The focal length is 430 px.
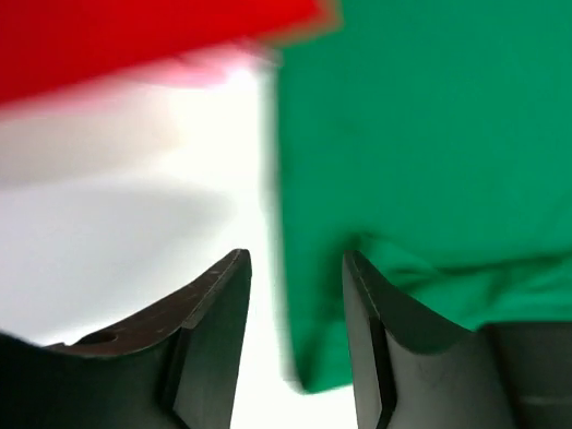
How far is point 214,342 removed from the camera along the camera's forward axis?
9.7 cm

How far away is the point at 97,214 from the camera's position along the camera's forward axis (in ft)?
0.62

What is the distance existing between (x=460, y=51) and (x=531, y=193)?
4.05 inches

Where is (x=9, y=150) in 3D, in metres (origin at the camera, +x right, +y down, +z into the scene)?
(-0.107, -0.025, 0.171)

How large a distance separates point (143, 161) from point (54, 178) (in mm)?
36

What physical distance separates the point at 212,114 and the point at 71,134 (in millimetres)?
56

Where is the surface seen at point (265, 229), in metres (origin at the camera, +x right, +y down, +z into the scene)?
(-0.010, 0.007, 0.211)

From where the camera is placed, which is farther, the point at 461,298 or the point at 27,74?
the point at 461,298

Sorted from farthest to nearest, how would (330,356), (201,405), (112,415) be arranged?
(330,356), (201,405), (112,415)

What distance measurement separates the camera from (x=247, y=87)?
0.19 meters

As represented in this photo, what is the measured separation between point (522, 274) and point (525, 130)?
3.76 inches

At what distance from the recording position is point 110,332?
0.08 m

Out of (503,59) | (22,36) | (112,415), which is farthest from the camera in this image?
(503,59)

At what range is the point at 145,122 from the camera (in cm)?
18.0

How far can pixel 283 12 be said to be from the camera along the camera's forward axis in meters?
0.18

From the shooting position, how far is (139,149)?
18.3 centimetres

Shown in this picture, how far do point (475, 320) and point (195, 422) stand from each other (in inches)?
9.33

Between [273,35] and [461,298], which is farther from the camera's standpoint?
[461,298]

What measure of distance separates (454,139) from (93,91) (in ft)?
0.57

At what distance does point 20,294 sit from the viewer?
19.1cm

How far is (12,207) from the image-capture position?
0.18 m

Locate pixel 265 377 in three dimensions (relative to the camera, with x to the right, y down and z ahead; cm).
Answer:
(-1.1, 9.3, 24.4)

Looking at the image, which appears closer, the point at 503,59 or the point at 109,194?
the point at 109,194
